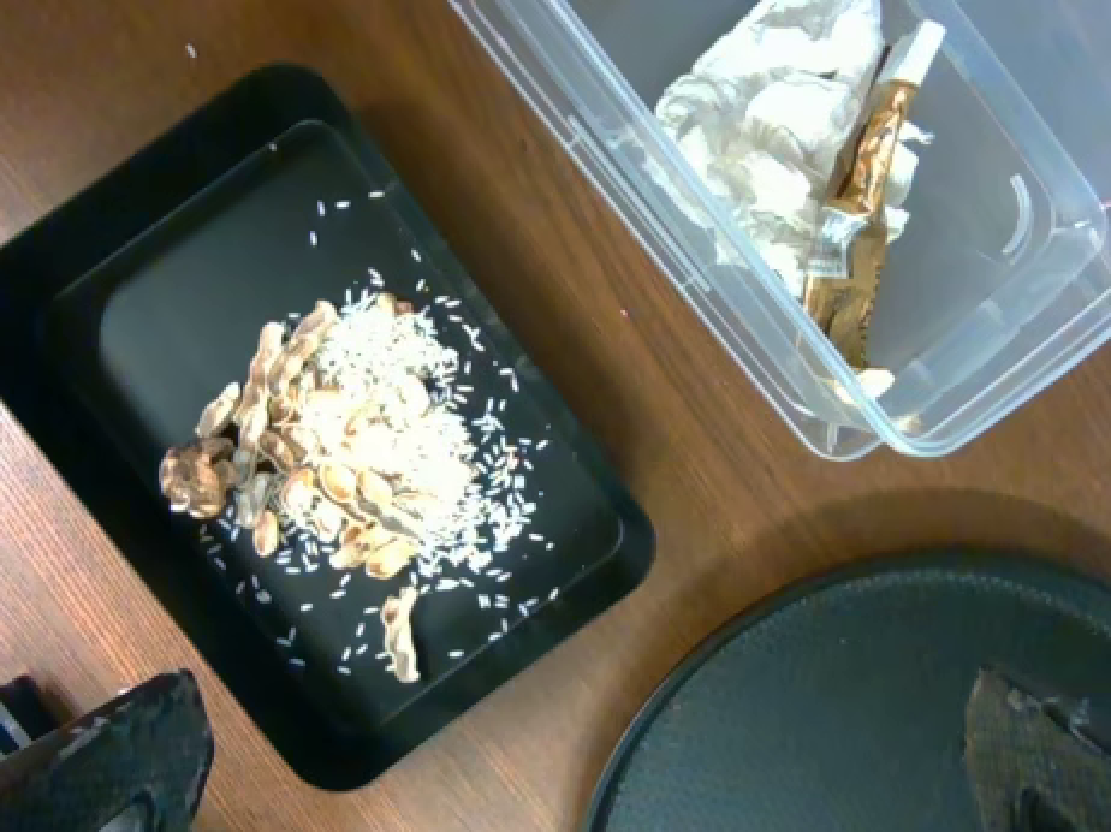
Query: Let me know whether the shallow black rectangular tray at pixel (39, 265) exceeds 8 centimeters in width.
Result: yes
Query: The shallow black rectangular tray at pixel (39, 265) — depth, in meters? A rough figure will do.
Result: 0.34
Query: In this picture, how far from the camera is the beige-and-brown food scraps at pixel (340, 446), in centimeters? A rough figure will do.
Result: 36
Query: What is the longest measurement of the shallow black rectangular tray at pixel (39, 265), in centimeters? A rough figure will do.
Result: 28
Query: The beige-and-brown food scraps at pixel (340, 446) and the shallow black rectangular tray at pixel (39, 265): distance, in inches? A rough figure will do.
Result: 6
